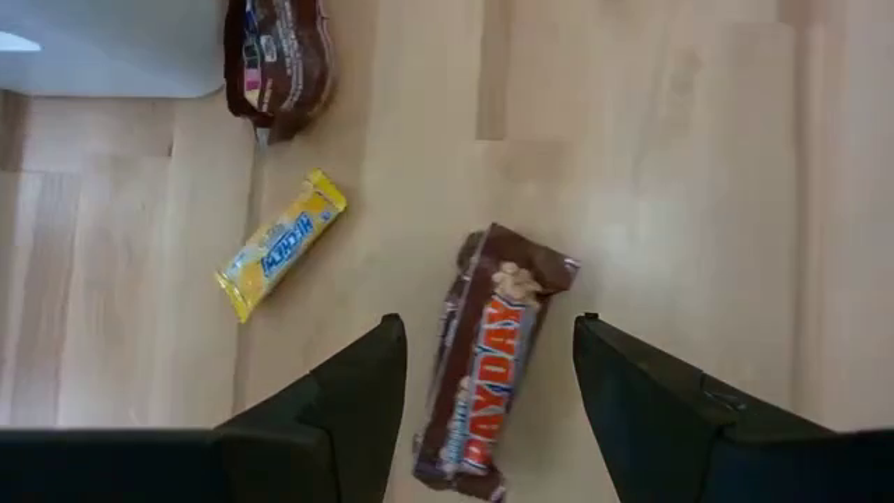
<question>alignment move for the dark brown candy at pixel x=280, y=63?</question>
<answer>Left 73 mm / up 65 mm</answer>
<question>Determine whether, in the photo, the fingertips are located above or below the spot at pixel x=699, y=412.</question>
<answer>Above</answer>
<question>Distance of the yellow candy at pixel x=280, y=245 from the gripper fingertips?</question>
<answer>103 mm</answer>
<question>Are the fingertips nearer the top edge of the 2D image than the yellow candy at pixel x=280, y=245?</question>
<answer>No</answer>
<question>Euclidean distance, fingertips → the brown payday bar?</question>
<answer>42 mm</answer>
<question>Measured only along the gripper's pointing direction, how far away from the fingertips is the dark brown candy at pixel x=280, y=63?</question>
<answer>81 mm</answer>
